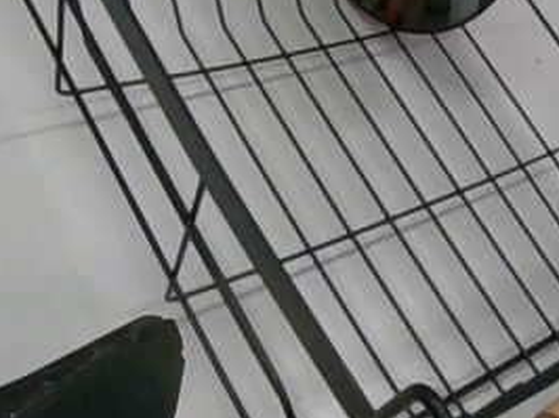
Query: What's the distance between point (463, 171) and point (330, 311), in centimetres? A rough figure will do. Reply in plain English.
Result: As the crow flies, point (463, 171) to point (330, 311) is 14 cm.
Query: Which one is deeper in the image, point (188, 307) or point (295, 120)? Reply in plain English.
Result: Of the pair point (295, 120) and point (188, 307), the one farther out is point (295, 120).
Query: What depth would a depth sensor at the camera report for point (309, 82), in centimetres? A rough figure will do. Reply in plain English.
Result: Seen from the camera, point (309, 82) lies at a depth of 50 cm.
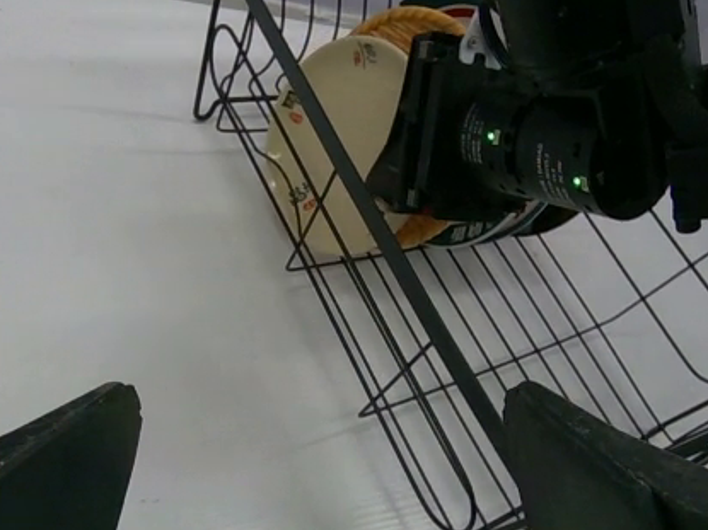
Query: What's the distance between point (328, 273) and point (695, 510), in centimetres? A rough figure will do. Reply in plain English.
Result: As the crow flies, point (328, 273) to point (695, 510) is 45 cm.
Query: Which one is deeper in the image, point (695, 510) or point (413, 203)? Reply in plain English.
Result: Of the pair point (413, 203) and point (695, 510), the one farther out is point (413, 203).
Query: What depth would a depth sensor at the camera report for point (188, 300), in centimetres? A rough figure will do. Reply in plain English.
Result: Seen from the camera, point (188, 300) lies at a depth of 46 cm.
